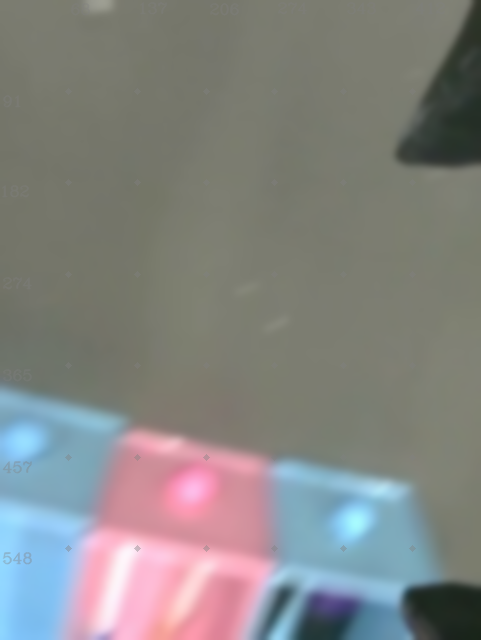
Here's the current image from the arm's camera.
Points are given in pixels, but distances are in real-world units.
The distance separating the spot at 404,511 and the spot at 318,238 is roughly 0.14 m.
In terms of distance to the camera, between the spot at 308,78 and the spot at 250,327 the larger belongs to the spot at 250,327.
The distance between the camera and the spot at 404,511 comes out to 0.35 m.
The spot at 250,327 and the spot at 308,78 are 0.11 m apart.
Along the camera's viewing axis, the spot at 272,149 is 0.30 m out.
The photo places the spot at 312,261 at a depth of 0.32 m.
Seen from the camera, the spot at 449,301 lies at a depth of 0.33 m.
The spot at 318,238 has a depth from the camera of 0.32 m.
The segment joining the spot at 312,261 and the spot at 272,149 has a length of 0.05 m.
